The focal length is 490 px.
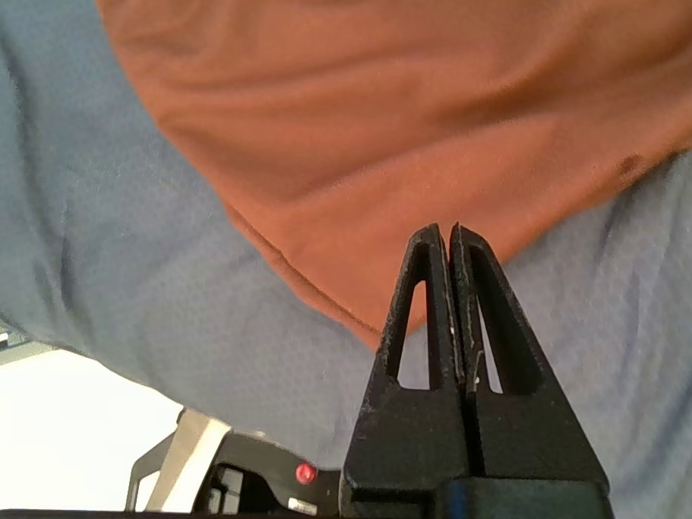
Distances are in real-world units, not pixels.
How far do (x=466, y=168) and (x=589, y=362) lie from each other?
120mm

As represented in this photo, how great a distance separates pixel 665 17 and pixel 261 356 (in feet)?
0.98

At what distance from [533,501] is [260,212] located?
0.26m

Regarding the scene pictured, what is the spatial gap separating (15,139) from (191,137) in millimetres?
177

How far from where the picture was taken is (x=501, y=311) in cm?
10.0

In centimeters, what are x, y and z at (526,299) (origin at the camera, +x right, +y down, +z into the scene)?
(9.7, 2.1, 25.4)

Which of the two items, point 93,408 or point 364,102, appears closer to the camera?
point 364,102

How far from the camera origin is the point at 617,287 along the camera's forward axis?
235 millimetres

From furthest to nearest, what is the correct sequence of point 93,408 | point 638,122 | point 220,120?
point 93,408 > point 220,120 > point 638,122

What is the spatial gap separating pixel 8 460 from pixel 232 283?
127.5 centimetres

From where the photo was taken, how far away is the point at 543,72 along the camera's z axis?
0.24m

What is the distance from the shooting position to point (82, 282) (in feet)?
1.27

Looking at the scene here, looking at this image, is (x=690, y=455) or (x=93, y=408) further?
(x=93, y=408)

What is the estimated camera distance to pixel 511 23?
0.794 ft

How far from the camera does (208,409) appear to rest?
381 millimetres

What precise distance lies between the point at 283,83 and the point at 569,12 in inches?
6.36

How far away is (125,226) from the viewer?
1.202 ft

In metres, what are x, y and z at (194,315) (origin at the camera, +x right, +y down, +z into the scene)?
(-0.104, 0.039, 0.352)

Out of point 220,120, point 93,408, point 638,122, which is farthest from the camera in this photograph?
point 93,408

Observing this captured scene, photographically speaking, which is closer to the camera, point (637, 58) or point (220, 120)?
point (637, 58)

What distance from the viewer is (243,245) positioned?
0.33 meters

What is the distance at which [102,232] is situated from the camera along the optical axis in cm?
37.5

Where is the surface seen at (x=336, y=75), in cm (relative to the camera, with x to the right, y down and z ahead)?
(-0.6, -10.5, 28.0)
